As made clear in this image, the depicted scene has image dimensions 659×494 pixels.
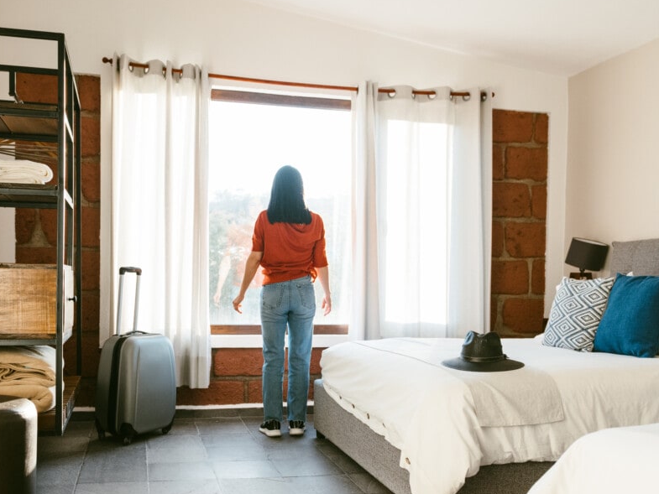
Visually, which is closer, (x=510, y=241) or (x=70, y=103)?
(x=70, y=103)

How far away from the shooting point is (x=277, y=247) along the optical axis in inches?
145

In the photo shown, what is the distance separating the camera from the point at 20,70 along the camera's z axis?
3101 millimetres

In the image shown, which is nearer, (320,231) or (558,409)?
(558,409)

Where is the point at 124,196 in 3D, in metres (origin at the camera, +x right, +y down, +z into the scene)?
(-1.24, -0.31, 3.93)

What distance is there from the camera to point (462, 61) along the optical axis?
15.6 feet

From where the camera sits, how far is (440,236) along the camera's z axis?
4.57 meters

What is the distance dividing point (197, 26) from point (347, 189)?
145 centimetres

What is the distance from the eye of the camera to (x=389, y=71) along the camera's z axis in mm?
4588

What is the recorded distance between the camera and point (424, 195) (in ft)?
15.0

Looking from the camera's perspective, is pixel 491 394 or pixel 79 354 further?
pixel 79 354

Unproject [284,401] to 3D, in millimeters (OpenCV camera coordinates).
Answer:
(-302, 1021, 4332)

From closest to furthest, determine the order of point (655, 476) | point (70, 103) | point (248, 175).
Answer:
point (655, 476) < point (70, 103) < point (248, 175)

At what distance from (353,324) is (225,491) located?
5.81 ft

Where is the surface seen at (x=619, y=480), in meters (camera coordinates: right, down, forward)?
(0.64, 0.52, 1.51)

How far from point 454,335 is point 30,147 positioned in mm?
2912

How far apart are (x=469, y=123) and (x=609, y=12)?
3.63ft

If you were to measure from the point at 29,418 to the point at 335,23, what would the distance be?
328cm

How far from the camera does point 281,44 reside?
437 centimetres

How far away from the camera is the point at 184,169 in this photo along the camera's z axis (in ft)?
13.3

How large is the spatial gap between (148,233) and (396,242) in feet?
5.39

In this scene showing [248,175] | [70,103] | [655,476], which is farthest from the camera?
[248,175]

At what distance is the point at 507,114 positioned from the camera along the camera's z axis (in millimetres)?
4847
